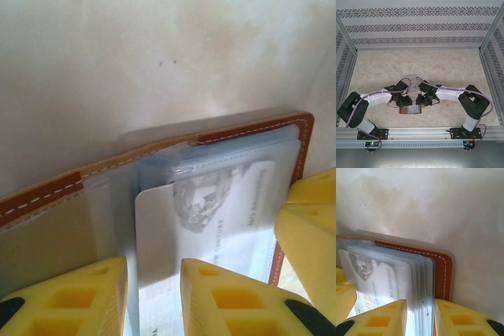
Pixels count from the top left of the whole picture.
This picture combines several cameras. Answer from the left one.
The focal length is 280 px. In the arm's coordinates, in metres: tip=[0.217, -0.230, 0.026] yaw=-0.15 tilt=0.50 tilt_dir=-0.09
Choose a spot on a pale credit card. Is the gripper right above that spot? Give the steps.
Pale credit card: at (164, 224)
Going straight down, the gripper lands at: (151, 267)
Gap right in the image ≈ 0.005 m
Gap up in the image ≈ 0.017 m
Image right, in the arm's axes = (cos(yaw), sin(yaw)) = (cos(-0.15), sin(-0.15)) = (0.989, -0.149)
Image up, in the arm's axes = (-sin(yaw), cos(yaw)) = (0.149, 0.989)
Move = gap right × image right + gap up × image up = 0.005 × (0.989, -0.149) + 0.017 × (0.149, 0.989) = (0.007, 0.016) m
New position = tip + move = (0.217, -0.230) + (0.007, 0.016) = (0.224, -0.214) m
Distance to move = √(0.007² + 0.016²) = 0.017 m
Lined up (within 0.02 m)? 0.017 < 0.02, so yes
